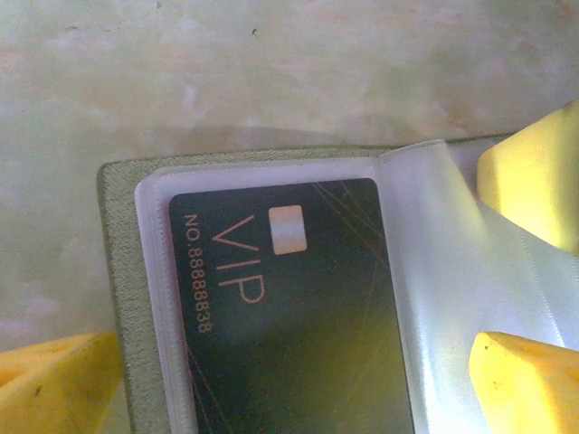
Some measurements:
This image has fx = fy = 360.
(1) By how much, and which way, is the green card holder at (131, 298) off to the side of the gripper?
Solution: Left: 1.5 in.
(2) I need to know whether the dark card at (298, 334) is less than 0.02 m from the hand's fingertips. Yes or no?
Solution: Yes.
